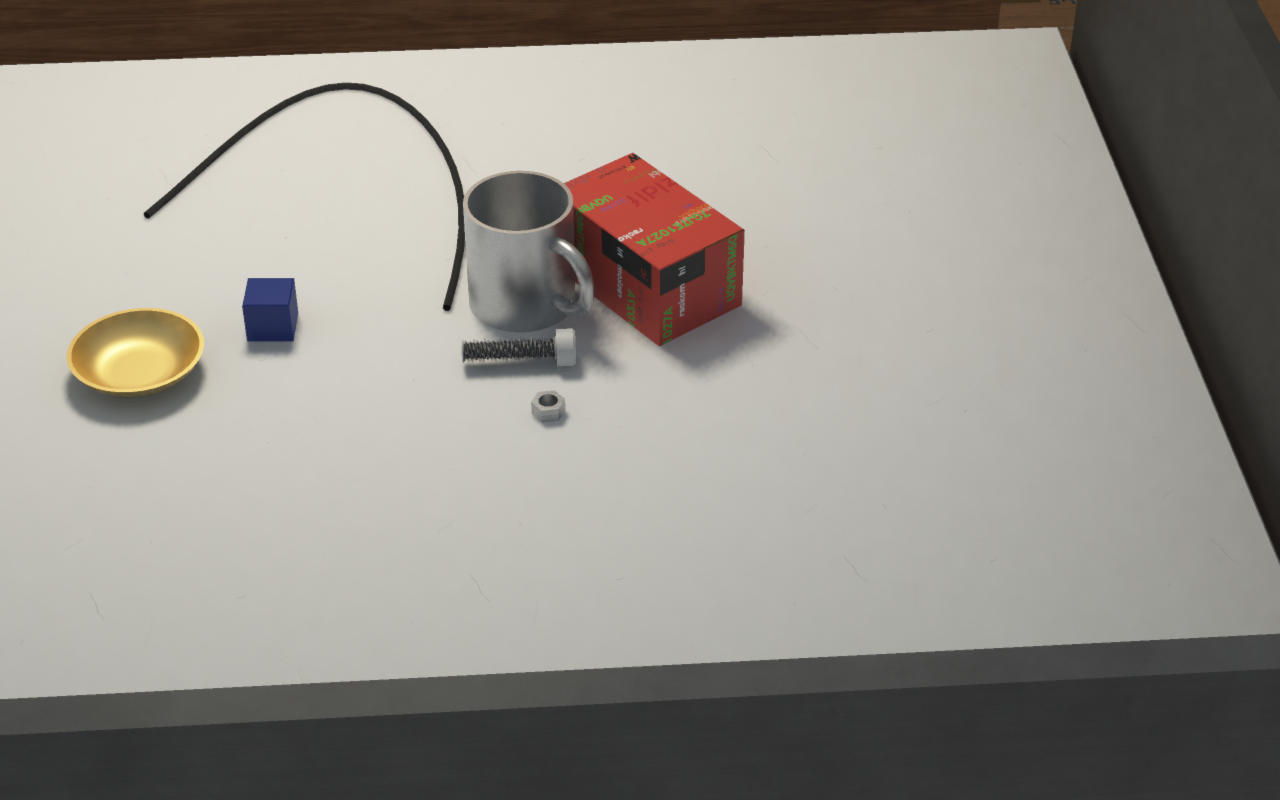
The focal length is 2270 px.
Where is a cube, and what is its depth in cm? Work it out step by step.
Location: (270, 309)
Opposite edges: (270, 278), (270, 341)
Span in pixels = 341 - 278 = 63 px
Physical span ≈ 4.2 cm
Depth = focal length × physical span / span in pixels = 2270 × 4.2 / 63 = 151.3 cm
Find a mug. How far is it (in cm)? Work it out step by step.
Location: (525, 261)
Opposite edges: (524, 171), (533, 330)
Span in pixels = √((533 - 524)² + (330 - 171)²) = 159 px
Physical span ≈ 10.9 cm
Depth = focal length × physical span / span in pixels = 2270 × 10.9 / 159 = 155.6 cm
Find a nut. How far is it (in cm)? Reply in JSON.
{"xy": [545, 401], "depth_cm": 147.8}
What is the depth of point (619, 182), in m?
1.565
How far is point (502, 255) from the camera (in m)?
1.502
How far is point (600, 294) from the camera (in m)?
1.563
